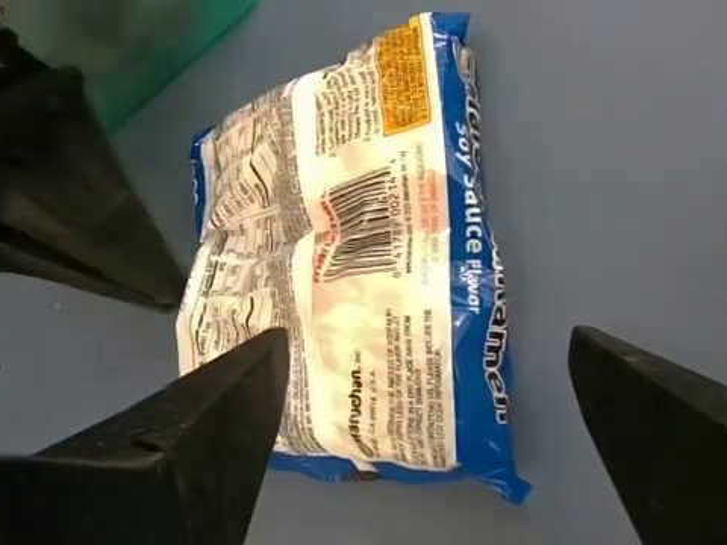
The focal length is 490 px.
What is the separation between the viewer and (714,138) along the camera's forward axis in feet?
0.38

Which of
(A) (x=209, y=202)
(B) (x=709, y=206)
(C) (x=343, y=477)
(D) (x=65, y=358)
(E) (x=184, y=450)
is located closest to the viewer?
(E) (x=184, y=450)

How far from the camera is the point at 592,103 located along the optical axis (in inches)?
5.19

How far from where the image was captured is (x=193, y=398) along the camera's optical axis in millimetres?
74

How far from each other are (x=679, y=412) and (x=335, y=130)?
10.9cm

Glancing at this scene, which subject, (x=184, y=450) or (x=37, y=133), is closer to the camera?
(x=184, y=450)

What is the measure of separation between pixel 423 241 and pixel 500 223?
3.2 centimetres

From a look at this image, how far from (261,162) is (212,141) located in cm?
3.2

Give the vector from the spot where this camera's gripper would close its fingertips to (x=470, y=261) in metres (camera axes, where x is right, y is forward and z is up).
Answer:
(0.009, 0.010, 0.021)

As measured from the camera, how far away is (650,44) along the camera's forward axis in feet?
0.41

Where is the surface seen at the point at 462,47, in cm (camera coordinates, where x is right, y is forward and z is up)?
(2.7, 13.4, 6.2)

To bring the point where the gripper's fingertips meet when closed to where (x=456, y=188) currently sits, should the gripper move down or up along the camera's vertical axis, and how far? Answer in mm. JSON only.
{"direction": "up", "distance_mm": 39}

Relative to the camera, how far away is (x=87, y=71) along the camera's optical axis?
0.22m

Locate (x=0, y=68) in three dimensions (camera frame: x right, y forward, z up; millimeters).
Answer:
(-103, 146, 58)

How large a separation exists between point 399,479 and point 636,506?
0.06m

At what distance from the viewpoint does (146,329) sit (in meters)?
0.22

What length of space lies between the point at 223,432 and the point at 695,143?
0.12 meters

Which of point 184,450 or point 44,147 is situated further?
point 44,147

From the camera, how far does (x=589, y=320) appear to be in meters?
0.12

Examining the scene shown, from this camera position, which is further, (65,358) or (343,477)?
(65,358)

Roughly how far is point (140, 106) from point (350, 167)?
0.16 m

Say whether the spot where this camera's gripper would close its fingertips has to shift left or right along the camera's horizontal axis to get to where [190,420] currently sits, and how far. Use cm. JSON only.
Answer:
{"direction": "left", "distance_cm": 4.0}

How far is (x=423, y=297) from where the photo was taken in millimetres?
119

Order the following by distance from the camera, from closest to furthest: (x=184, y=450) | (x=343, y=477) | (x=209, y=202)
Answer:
1. (x=184, y=450)
2. (x=343, y=477)
3. (x=209, y=202)

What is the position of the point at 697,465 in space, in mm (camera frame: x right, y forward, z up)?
(47, 67, -27)

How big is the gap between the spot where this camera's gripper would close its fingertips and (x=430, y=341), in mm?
9

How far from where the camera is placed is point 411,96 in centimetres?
13.1
